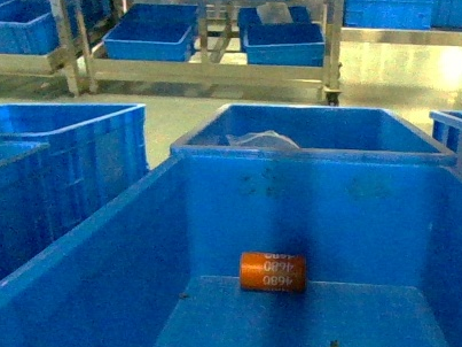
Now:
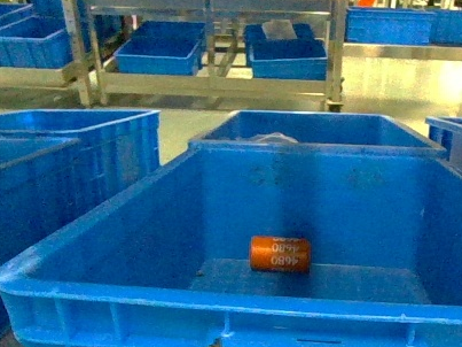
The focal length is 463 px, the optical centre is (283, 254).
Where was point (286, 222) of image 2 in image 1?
[279, 235]
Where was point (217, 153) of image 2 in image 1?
[202, 161]
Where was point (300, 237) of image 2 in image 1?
[295, 253]
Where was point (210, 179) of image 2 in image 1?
[195, 190]
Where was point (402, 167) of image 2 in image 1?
[409, 176]
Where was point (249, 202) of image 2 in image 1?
[238, 215]
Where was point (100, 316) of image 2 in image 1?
out of view
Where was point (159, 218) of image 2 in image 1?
[131, 247]
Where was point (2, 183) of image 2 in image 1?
out of view
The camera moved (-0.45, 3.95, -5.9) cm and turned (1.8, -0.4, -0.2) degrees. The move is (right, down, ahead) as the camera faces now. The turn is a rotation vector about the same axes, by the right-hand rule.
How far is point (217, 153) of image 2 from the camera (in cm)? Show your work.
Match in image 1: (202, 161)
Lens distortion: small
Without the rotation = (202, 161) rotated by (-1.8, 0.4, 0.2) degrees = (206, 176)
Shift in y = 176 − 153 = 23 px
Pixels from centre = 176 − 254 = -78 px
Depth = (focal length × move down − pixels from centre × move ahead) ÷ shift = (463 × 3.95 − (-78) × (-5.9)) ÷ 23 = (1828.85 − 460.2) ÷ 23 = 1368.65 ÷ 23 = 59.5 cm
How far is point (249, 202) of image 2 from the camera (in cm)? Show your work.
Match in image 1: (238, 215)
Lens distortion: small
Without the rotation = (238, 215) rotated by (-1.8, 0.4, 0.2) degrees = (241, 229)
Shift in y = 229 − 202 = 27 px
Pixels from centre = 229 − 254 = -25 px
Depth = (focal length × move down − pixels from centre × move ahead) ÷ shift = (463 × 3.95 − (-25) × (-5.9)) ÷ 27 = (1828.85 − 147.5) ÷ 27 = 1681.35 ÷ 27 = 62.3 cm
